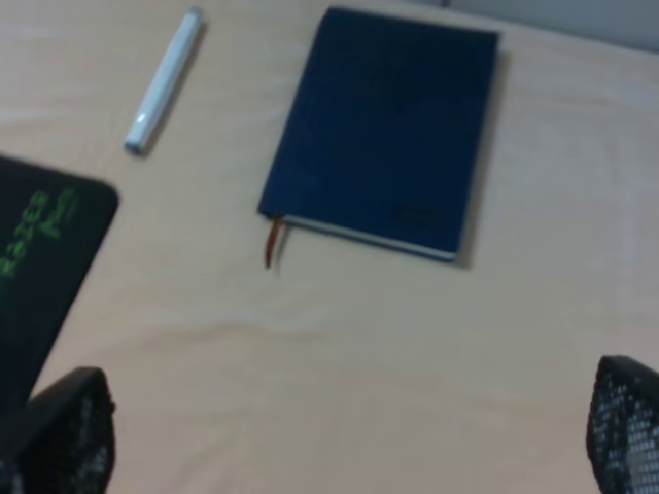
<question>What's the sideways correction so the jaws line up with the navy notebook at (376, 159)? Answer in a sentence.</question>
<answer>The left/right gap between the gripper fingers and the navy notebook at (376, 159) measures 3.5cm right.</answer>
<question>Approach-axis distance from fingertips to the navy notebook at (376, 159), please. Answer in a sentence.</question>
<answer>For the fingertips to be even with the navy notebook at (376, 159), the arm must advance 38.0cm.</answer>
